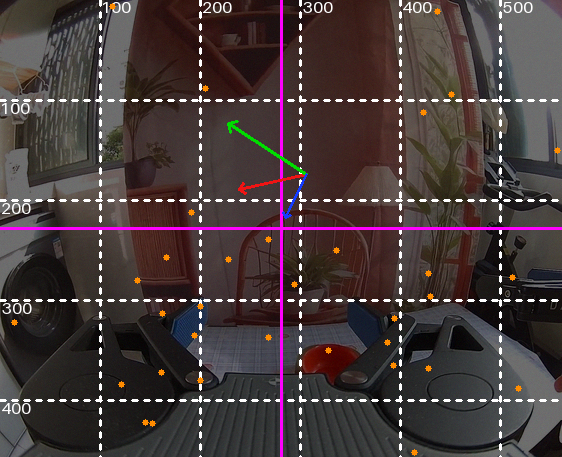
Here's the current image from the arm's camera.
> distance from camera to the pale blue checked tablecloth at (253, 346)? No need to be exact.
26 in.
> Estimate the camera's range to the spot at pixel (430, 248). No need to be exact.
33 in.
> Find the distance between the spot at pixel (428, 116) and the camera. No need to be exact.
28 in.
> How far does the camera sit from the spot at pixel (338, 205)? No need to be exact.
30 in.
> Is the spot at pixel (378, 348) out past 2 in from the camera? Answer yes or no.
Yes.
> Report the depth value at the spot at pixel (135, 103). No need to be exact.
25 in.
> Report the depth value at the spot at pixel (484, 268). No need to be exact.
35 in.
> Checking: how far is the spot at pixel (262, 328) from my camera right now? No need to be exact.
29 in.
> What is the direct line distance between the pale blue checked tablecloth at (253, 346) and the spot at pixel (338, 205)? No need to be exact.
18 in.
